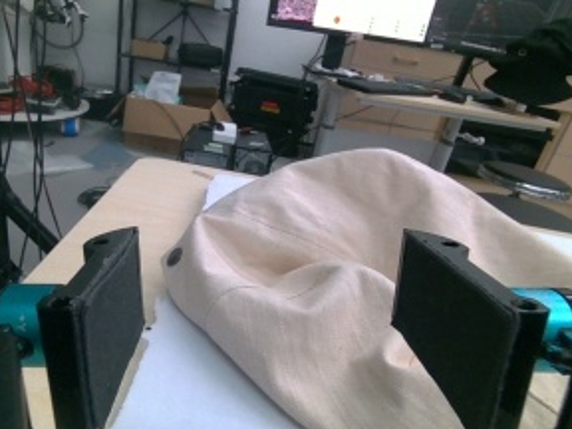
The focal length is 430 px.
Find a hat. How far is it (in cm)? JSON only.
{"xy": [543, 60], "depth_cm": 145.8}
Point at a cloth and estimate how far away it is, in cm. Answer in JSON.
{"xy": [283, 261], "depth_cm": 26.1}
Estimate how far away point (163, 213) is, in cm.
39.3
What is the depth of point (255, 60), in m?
3.10
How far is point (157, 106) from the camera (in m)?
2.47
